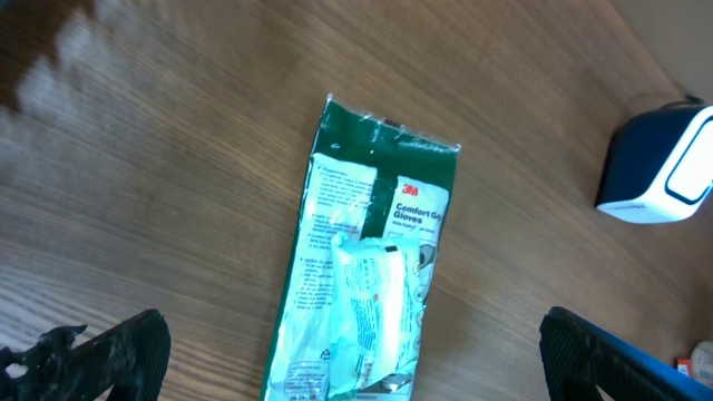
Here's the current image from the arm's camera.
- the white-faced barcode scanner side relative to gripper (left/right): right
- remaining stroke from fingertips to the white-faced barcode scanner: 260 mm
